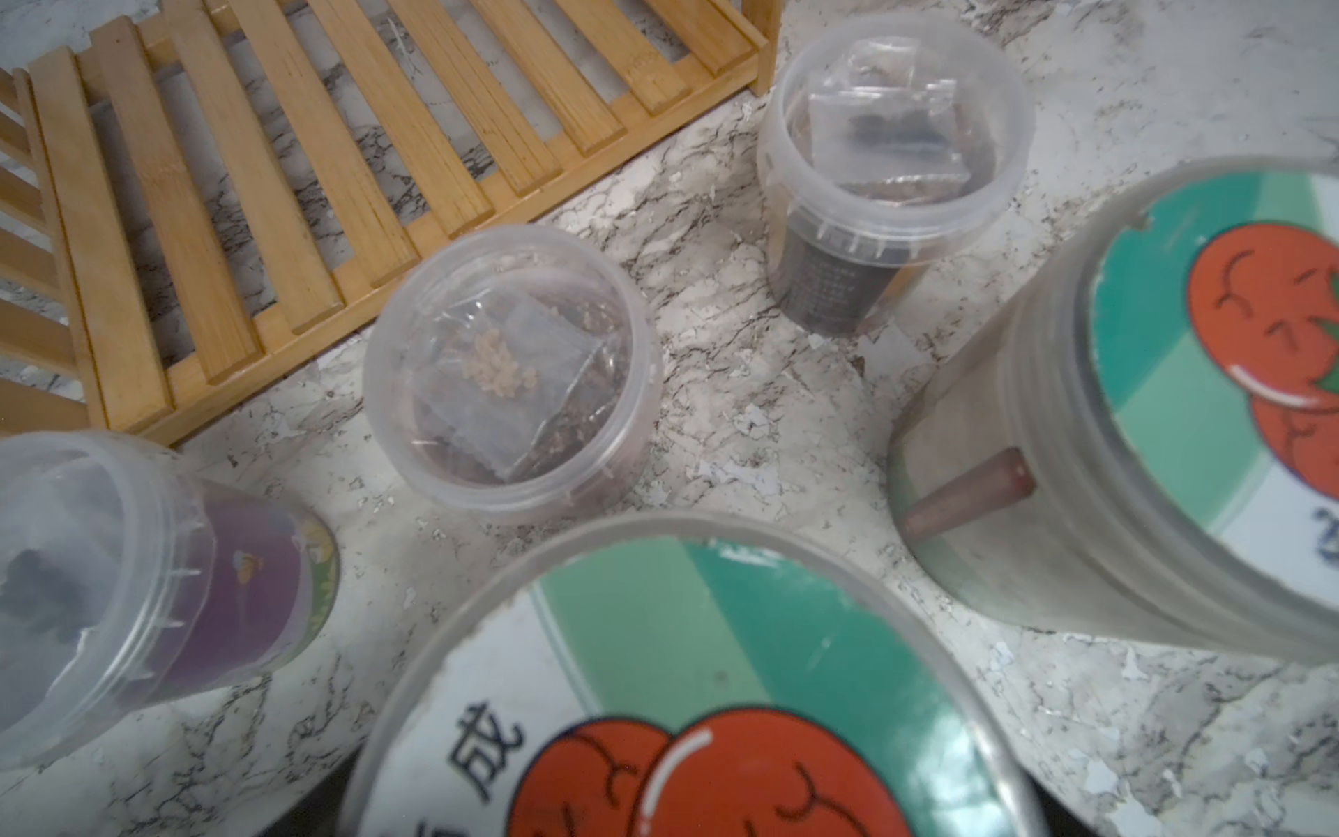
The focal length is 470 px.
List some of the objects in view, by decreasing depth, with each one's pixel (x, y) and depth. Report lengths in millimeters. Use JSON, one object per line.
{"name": "wooden slatted rack", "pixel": [272, 181], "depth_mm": 191}
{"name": "clear plastic cup", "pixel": [865, 187], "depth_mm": 128}
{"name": "clear plastic cup", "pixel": [516, 373], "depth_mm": 115}

